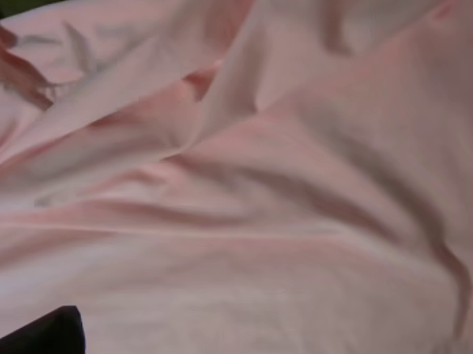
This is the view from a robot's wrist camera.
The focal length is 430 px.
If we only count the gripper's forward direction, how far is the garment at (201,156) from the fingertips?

16.2 centimeters

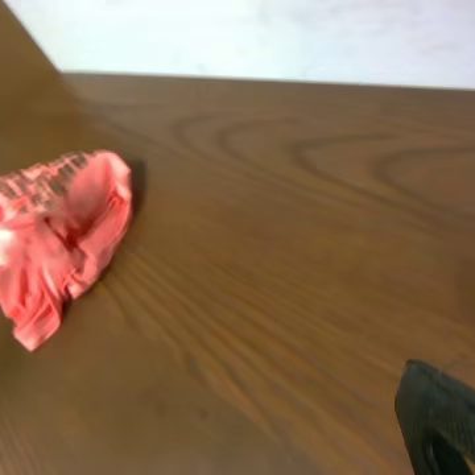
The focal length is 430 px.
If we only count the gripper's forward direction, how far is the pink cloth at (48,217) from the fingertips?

39.5 centimeters

